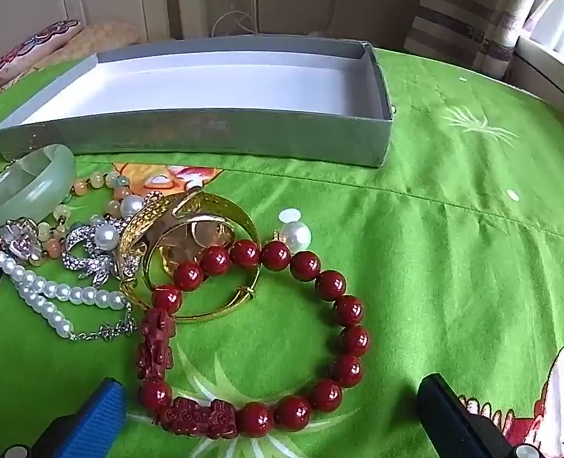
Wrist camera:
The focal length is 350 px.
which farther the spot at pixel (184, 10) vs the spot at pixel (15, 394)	The spot at pixel (184, 10)
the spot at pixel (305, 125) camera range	18cm
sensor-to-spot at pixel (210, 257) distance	13cm
